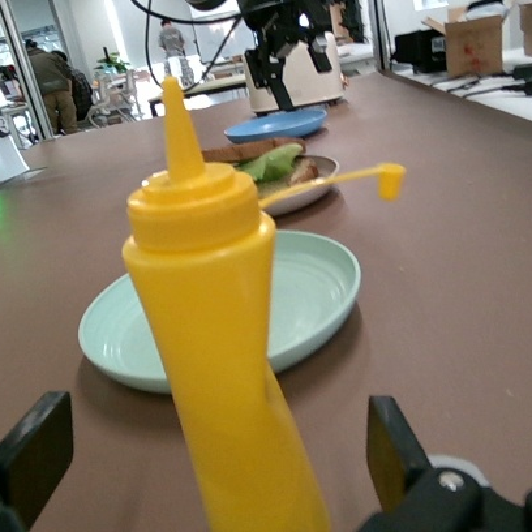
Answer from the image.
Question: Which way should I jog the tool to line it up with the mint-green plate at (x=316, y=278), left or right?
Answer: Going by the photo, right.

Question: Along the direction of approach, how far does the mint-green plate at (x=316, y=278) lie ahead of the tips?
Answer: 21.4 cm in the pointing direction.

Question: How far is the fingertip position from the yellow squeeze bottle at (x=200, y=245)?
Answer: approx 6.6 cm

